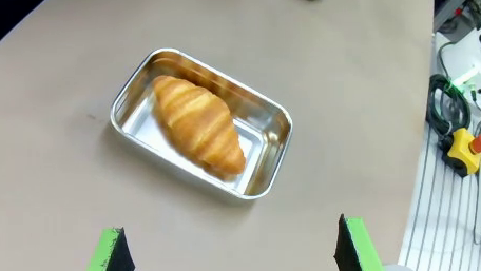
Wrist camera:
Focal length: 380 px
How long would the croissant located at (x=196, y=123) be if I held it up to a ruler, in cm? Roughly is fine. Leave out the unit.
12
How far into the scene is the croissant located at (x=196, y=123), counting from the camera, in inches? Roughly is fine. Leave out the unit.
16
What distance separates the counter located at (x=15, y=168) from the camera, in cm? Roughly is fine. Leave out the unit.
37
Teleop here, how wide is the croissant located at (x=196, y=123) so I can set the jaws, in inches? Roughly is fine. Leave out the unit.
3
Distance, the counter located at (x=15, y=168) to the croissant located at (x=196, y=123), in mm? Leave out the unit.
207
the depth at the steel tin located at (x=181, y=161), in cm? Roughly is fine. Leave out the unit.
43
